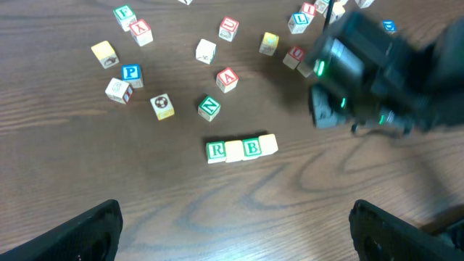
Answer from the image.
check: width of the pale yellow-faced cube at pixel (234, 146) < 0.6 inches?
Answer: no
